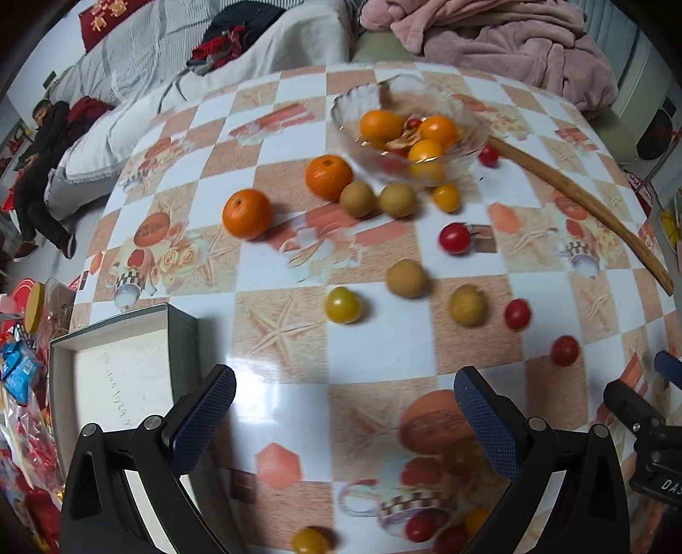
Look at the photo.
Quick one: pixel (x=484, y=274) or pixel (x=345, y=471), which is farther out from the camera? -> pixel (x=484, y=274)
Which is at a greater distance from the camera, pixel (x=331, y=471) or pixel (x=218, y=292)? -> pixel (x=218, y=292)
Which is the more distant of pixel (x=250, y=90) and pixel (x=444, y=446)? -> pixel (x=250, y=90)
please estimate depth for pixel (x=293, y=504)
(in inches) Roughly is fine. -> 5
